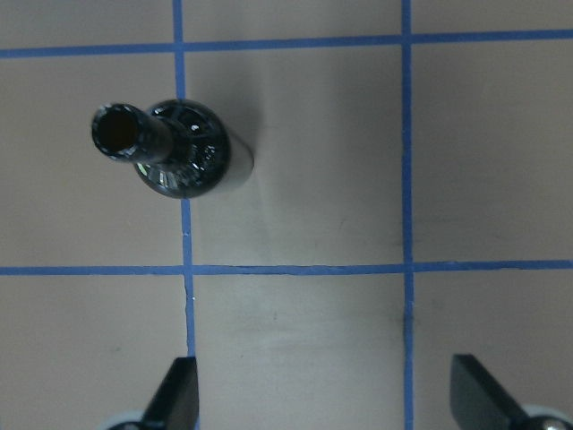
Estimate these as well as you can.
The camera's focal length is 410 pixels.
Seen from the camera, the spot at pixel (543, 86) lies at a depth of 0.431 m.
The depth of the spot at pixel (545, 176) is 0.439 m.
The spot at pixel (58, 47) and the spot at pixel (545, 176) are 0.540 m apart.
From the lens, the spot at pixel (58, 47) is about 0.446 m away.
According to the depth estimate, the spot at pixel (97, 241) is 0.462 m from the camera.
